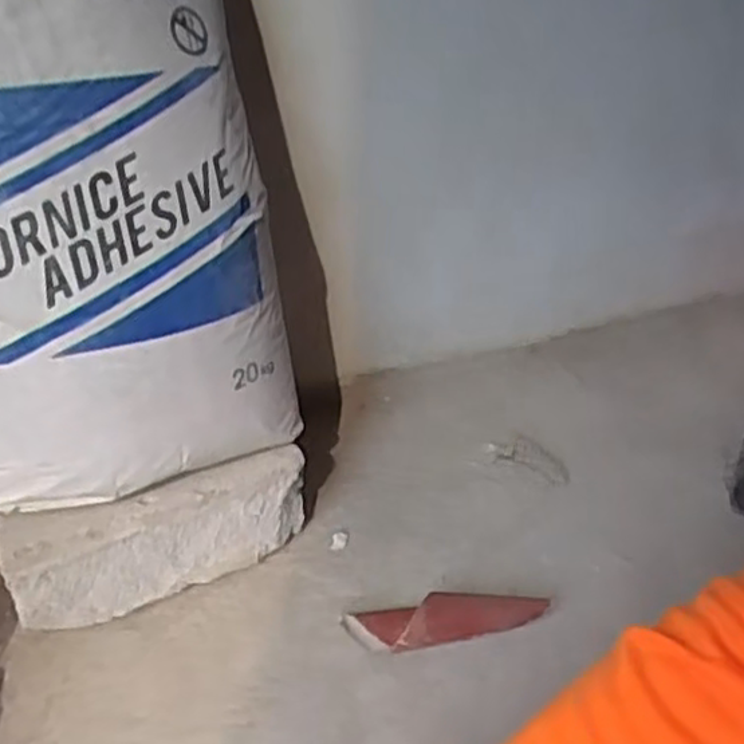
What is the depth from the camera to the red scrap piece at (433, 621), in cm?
71.5
